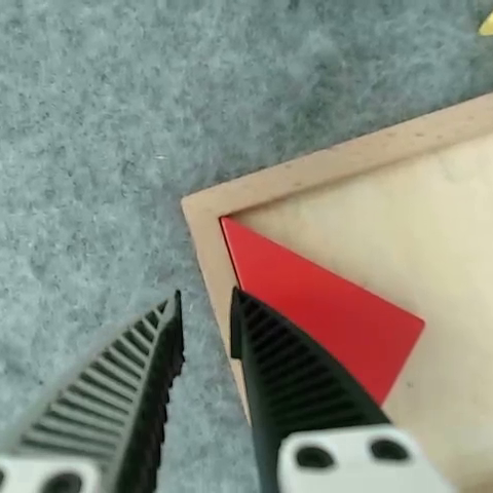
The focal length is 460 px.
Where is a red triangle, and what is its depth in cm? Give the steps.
Pixel: (325, 308)
Edge pixels: (237, 275), (403, 363)
Size in the image = sqrt((403 - 237)^2 + (363 - 275)^2) = 188 px
Actual size: about 5.5 cm
Depth = focal length * actual size / size in the image = 460 * 5.5 / 188 = 13.5 cm
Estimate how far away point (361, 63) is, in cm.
15.1
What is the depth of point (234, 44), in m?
0.157
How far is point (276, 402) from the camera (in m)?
0.089
